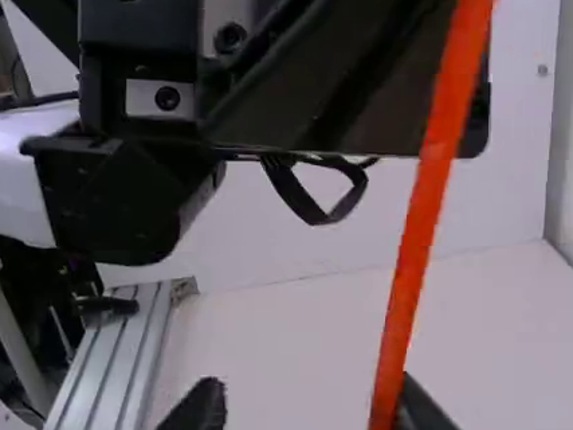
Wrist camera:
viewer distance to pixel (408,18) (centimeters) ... 7
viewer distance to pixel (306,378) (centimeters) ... 72
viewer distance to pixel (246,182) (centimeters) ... 84
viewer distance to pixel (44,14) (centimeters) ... 21
